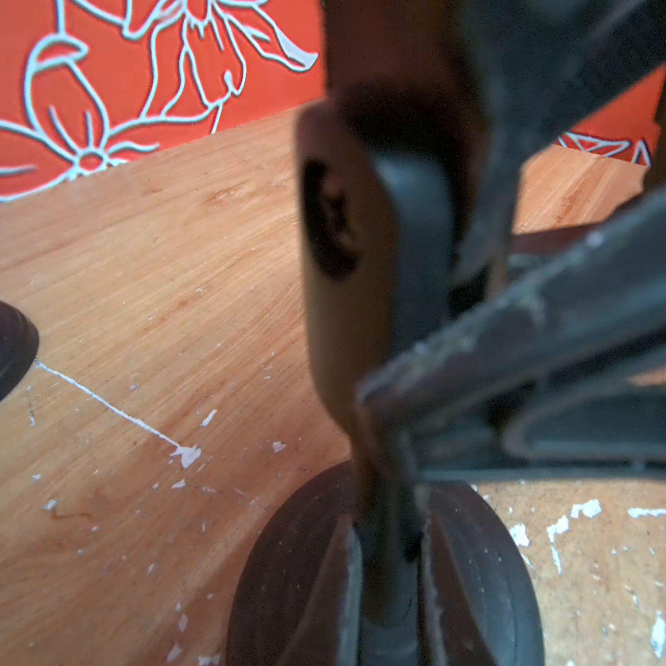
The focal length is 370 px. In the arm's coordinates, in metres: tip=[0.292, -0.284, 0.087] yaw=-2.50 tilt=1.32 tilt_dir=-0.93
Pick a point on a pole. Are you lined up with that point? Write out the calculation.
Pole: pixel (389, 576)
Where the gripper would land if it went straight down: (388, 617)
Offset right in the picture ≈ 0.000 m
Offset up in the picture ≈ -0.014 m (as if seen from straight overhead; perspective puts the point's pixel above the landing spot)
Picture right, in the arm's axes = (cos(yaw), sin(yaw)) = (cos(-2.50), sin(-2.50)) = (-0.801, -0.598)
Picture up, in the arm's axes = (-sin(yaw), cos(yaw)) = (0.598, -0.801)
Move = offset right · picture right + offset up · picture up = 0.000 · (-0.801, -0.598) + (-0.014) · (0.598, -0.801) = (-0.008, 0.011) m
Goal = tip + move = (0.292, -0.284) + (-0.008, 0.011) = (0.284, -0.273) m
Length of the move = √((-0.008)² + 0.011²) = 0.014 m
Lined up (within 0.02 m)? 0.014 < 0.02, so yes
